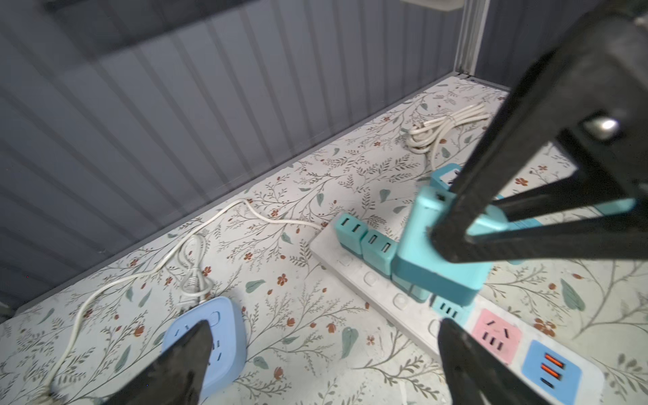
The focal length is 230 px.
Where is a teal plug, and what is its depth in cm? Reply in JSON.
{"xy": [379, 246], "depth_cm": 25.9}
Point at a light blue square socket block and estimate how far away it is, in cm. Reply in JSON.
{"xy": [352, 228], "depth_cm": 28.2}
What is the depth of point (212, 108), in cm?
43.2
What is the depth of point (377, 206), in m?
0.392
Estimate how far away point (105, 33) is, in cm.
31.9
